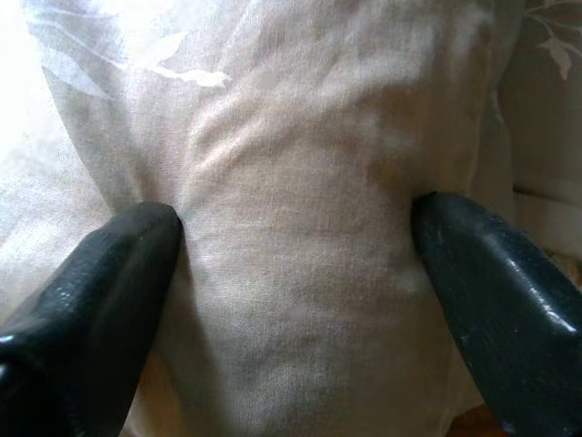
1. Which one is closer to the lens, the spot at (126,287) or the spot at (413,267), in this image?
the spot at (126,287)
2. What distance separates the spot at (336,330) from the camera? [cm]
8.3 centimeters
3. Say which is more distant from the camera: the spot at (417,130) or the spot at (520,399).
the spot at (417,130)
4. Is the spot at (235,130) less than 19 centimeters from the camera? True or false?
true
